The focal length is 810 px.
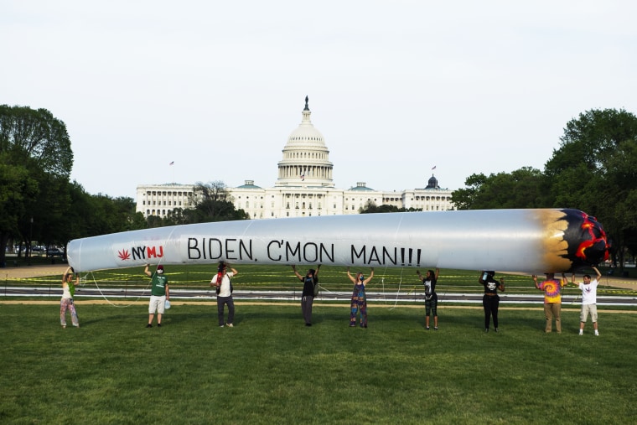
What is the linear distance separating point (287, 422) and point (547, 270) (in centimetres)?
954

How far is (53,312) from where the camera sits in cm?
2605

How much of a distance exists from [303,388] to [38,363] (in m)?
5.68

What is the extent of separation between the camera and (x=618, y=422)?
1199 centimetres

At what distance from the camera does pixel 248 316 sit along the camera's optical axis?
82.7 ft

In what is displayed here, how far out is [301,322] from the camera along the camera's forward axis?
23.5m

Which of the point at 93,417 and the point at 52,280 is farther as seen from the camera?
the point at 52,280

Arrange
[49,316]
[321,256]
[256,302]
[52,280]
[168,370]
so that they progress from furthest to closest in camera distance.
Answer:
[52,280] → [256,302] → [49,316] → [321,256] → [168,370]

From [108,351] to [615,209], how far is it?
5370cm

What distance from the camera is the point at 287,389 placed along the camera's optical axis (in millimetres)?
14094

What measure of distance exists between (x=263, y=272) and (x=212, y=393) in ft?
155

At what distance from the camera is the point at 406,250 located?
19.4 metres

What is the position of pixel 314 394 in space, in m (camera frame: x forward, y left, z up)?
(13.77, 0.06, -3.08)

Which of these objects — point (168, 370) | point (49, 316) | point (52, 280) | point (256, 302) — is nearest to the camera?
point (168, 370)

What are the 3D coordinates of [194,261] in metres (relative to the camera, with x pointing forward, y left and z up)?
(20.44, 3.11, -1.24)

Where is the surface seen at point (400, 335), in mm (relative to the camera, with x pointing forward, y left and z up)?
(20719, -2083, -3140)

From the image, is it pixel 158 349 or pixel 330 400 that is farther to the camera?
pixel 158 349

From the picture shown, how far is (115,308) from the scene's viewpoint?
27812 mm

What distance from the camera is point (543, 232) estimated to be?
1880 centimetres

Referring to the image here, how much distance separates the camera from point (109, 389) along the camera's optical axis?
13.9 metres

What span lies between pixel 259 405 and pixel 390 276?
43.4 metres

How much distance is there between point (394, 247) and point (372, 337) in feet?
8.28

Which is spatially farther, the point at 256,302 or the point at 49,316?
the point at 256,302
